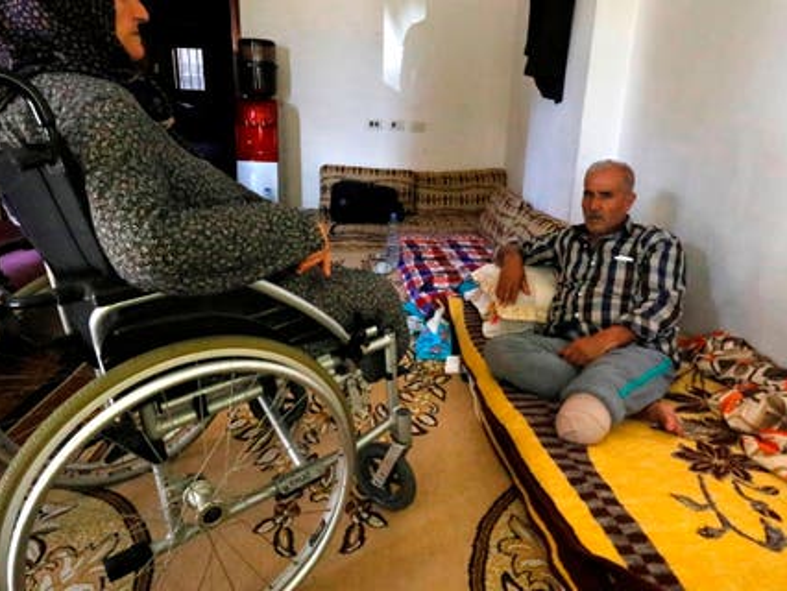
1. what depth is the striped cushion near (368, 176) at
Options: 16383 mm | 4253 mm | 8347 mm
4253 mm
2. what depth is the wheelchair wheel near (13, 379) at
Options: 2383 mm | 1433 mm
2383 mm
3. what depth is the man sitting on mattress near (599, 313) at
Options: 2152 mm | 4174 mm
2152 mm
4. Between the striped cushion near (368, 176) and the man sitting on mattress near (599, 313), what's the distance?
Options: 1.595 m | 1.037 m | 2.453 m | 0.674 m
2.453 m
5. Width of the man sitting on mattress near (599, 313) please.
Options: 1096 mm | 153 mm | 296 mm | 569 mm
569 mm
